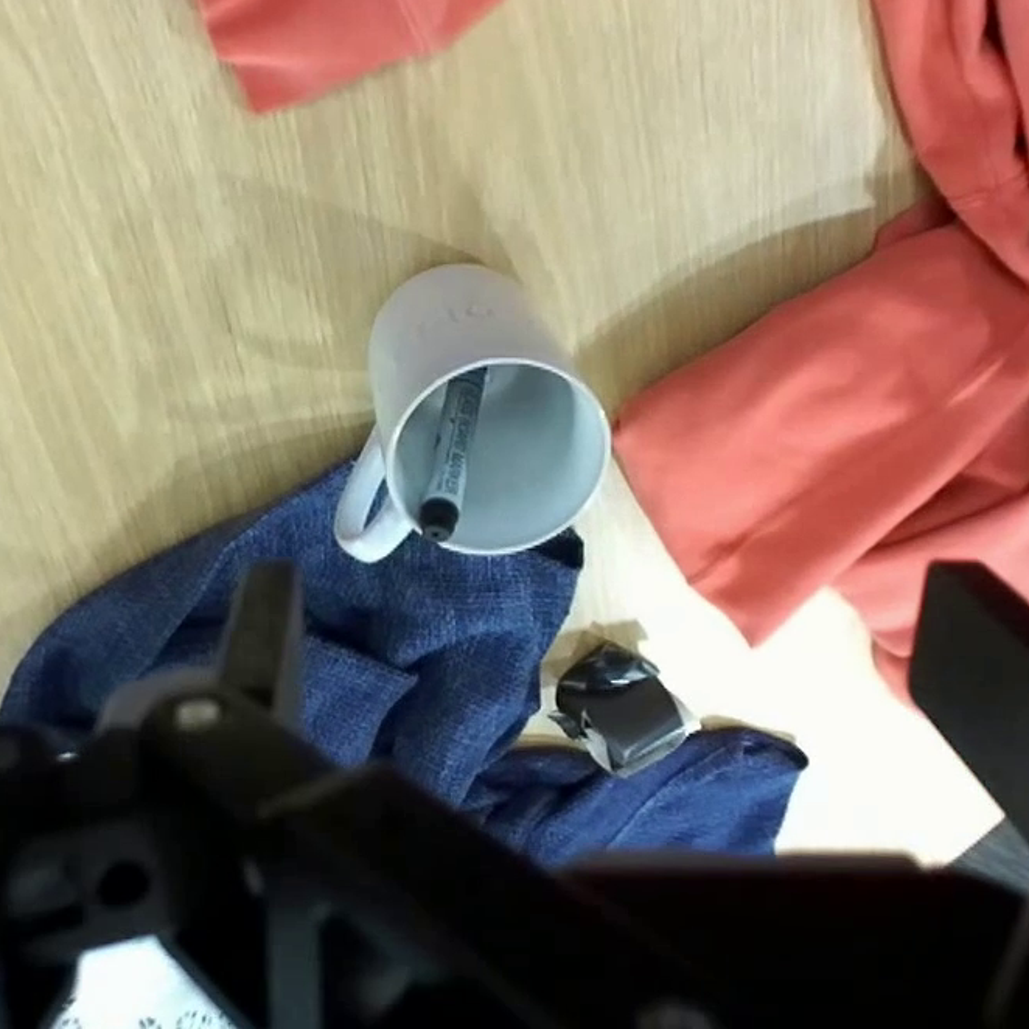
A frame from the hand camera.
quick one: in the image, would the white mug at (456, 319) go down or up to get to the crumpled black scrap at (627, 709)?
1) down 2) up
1
The crumpled black scrap at (627, 709) stays where it is. Does the marker at (456, 448) need to be moved left or right to reach it?
1) right 2) left
1
Picture-wise, does getting the crumpled black scrap at (627, 709) to the marker at (456, 448) require moving it down or up?
1) up 2) down
1
Relative position in the image: is the crumpled black scrap at (627, 709) right or left of the white mug at (456, 319)?
1) left 2) right
2
